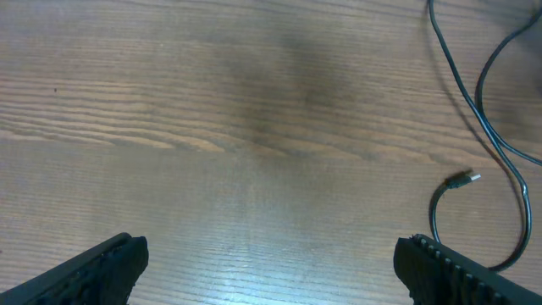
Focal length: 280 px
- Which of the spot at pixel [105, 28] and the spot at pixel [129, 230] is at the front, depth-wise?
= spot at pixel [129, 230]
- Work out how far the spot at pixel [391, 158] is from the camera's viewpoint. Report lengths in cm. Number only.
= 32.2
- what's the real distance the spot at pixel [105, 28] to the spot at pixel [129, 230]
Report lengths in cm. Number only.
= 26.6
